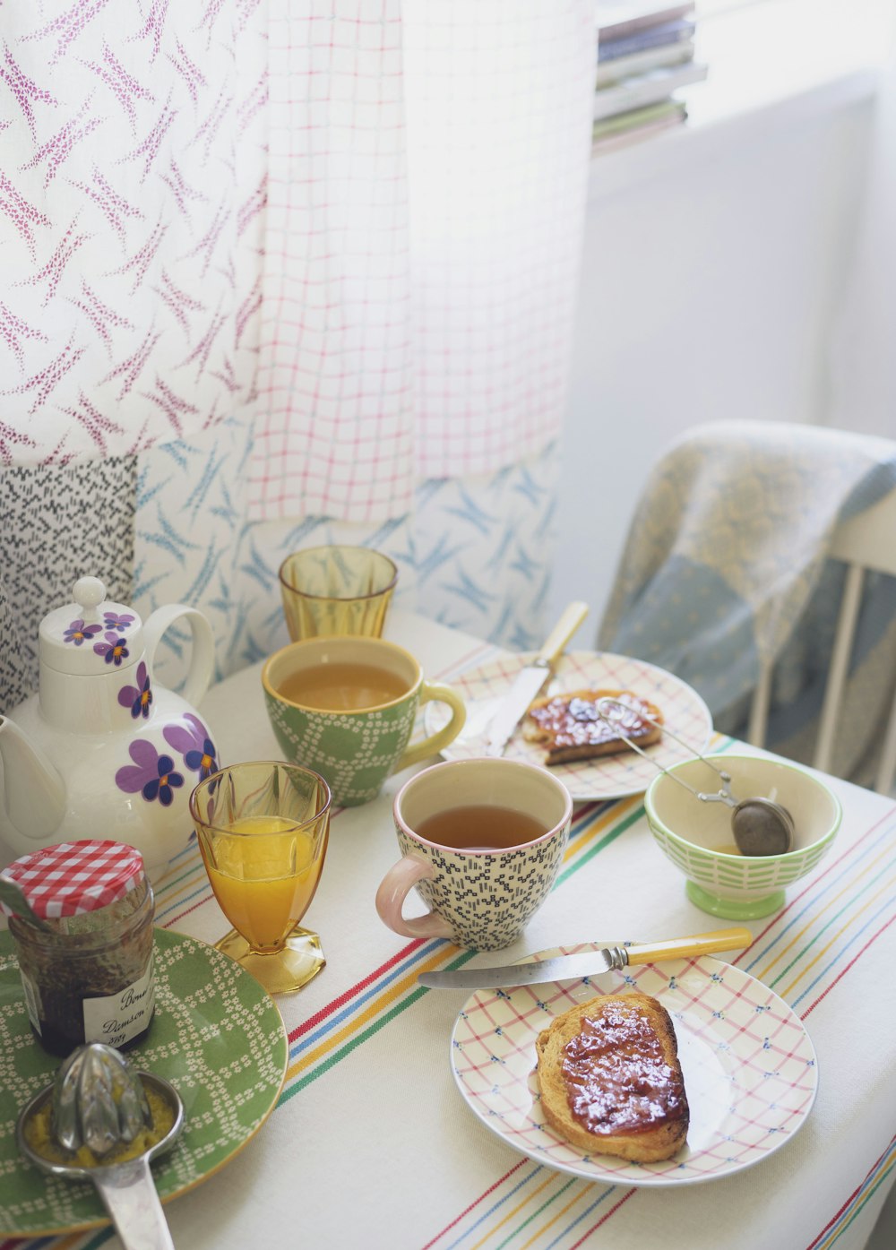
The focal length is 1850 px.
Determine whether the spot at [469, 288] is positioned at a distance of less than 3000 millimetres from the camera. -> Yep.
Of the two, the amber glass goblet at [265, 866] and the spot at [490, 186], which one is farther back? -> The spot at [490, 186].
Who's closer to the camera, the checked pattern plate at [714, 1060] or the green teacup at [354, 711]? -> The checked pattern plate.
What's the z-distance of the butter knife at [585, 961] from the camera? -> Around 980 millimetres.
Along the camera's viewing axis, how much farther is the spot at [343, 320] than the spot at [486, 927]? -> Around 239 millimetres.
